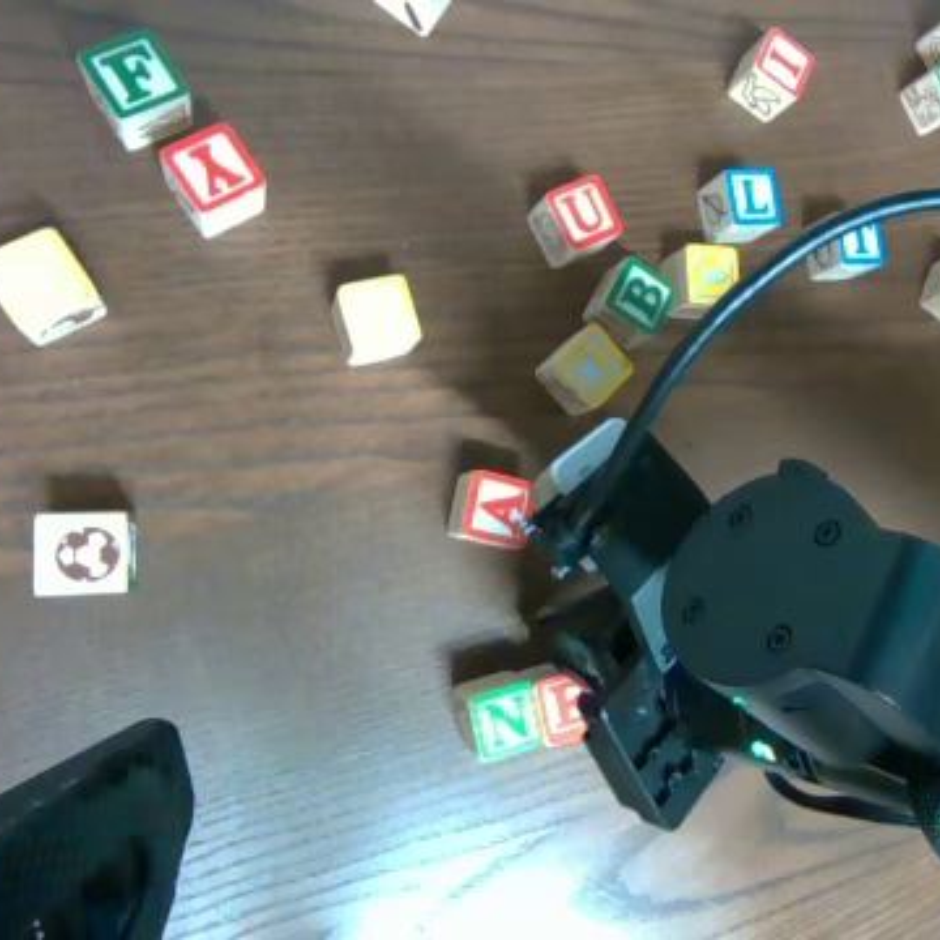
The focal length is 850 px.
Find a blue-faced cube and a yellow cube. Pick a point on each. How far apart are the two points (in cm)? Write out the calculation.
Blue-faced cube: at (740, 207), depth ≈ 43.6 cm
Yellow cube: at (583, 369), depth ≈ 39.7 cm
Difference in the image plane ≈ 11.9 cm
Depth difference = 43.6 - 39.7 = 3.9 cm
Straight-line distance = sqrt(difference in the image plane^2 + depth difference^2) = sqrt(11.9^2 + 3.9^2) = 12.5 cm
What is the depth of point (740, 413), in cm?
46.3
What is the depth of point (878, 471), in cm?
49.6
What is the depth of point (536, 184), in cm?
42.8
